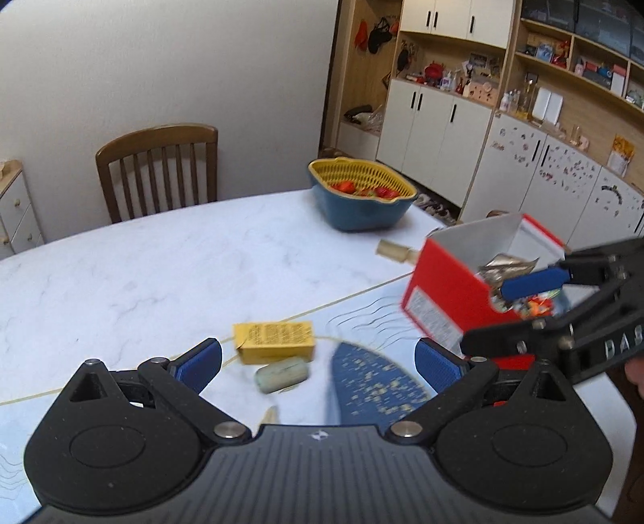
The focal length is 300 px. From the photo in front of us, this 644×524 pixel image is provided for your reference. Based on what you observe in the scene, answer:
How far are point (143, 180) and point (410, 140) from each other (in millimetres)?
2062

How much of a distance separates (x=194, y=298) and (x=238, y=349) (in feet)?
0.38

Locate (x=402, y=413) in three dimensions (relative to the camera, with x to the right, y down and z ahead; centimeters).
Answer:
(8.1, 14.1, 26.2)

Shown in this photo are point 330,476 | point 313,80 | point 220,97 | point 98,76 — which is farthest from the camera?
point 313,80

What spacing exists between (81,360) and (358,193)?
472 mm

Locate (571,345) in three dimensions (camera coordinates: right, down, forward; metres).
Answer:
(0.103, 0.031, 0.087)

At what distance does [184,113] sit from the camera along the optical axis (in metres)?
0.93

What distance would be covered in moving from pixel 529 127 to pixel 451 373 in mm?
2043

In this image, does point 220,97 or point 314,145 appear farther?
point 314,145

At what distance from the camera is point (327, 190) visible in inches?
17.52

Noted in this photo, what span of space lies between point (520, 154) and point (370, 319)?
1.87 m

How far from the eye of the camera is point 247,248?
43.6cm

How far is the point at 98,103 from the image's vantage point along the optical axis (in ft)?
2.32

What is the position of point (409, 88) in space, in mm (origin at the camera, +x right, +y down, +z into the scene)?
(736, -1469, 2074)

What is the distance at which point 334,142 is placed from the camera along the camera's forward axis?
3.06m

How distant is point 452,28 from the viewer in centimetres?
151.8

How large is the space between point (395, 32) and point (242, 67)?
2.21 m

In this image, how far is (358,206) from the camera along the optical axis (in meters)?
0.44

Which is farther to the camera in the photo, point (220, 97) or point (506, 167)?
point (506, 167)

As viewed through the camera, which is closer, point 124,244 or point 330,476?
point 330,476

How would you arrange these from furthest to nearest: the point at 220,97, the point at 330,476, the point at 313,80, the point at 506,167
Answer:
the point at 506,167 → the point at 313,80 → the point at 220,97 → the point at 330,476

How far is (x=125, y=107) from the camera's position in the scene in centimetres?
78.2

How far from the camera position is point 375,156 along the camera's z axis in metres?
2.67
